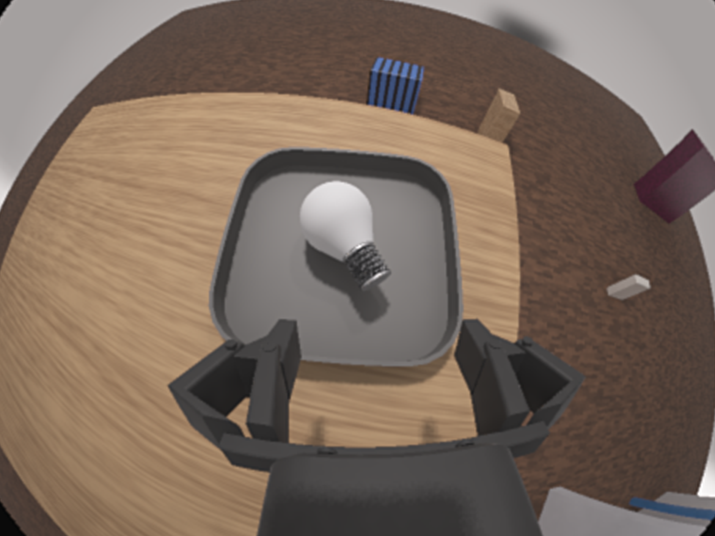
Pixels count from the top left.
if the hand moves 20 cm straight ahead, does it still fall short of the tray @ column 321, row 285 nope
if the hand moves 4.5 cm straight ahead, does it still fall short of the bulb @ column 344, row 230 yep
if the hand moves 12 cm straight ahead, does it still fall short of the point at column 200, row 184 yep
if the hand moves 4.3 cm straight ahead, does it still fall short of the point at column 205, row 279 yep
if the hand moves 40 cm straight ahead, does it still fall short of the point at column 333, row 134 nope
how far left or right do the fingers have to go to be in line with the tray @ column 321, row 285 3.9 cm to the left
